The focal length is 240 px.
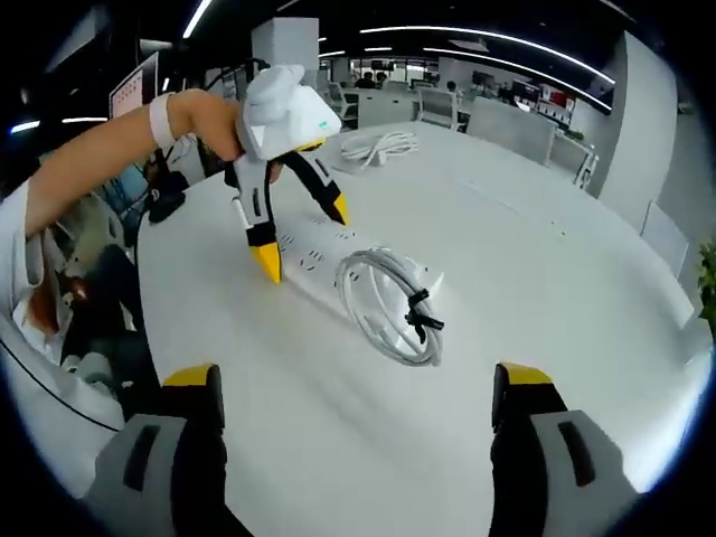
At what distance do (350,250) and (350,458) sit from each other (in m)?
0.185

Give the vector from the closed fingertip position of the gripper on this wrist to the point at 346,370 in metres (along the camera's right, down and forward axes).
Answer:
(-0.021, 0.027, 0.049)

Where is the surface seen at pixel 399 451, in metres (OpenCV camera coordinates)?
(0.030, 0.132, 0.130)

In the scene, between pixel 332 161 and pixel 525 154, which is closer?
pixel 332 161

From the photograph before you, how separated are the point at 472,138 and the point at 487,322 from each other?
0.887m

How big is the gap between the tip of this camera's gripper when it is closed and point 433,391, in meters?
0.073

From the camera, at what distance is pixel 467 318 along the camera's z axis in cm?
21.1

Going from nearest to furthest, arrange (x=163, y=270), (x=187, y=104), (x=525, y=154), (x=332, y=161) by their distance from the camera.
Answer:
(x=187, y=104)
(x=163, y=270)
(x=332, y=161)
(x=525, y=154)

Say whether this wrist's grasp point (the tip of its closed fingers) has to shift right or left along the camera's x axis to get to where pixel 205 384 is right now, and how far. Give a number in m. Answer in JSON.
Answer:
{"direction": "left", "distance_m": 0.077}

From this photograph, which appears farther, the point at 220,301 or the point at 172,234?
the point at 172,234

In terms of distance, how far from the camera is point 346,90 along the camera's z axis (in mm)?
2630

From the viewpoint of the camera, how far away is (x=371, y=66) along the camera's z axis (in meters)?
3.659

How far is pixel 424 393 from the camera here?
162 mm

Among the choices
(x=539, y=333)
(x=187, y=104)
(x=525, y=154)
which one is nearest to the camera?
(x=187, y=104)

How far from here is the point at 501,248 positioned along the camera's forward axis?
28.6 cm

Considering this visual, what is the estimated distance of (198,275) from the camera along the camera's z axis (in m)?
0.247

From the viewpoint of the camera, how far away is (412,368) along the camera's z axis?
17.8cm

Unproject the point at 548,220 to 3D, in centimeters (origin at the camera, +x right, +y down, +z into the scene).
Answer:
(38.1, -9.3, 35.4)

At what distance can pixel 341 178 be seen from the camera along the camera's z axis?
1.389ft

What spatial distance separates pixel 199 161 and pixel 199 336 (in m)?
1.920

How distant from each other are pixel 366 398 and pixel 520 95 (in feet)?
17.914

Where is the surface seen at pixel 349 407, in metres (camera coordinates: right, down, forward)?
(-0.007, 0.105, 0.155)

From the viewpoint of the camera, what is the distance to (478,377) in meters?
0.167

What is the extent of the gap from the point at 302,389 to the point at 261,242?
5.37 inches

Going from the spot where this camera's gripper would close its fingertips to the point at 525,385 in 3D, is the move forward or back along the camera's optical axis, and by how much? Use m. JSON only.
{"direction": "back", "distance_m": 0.057}

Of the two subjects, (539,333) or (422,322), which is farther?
(539,333)

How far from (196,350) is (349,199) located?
300mm
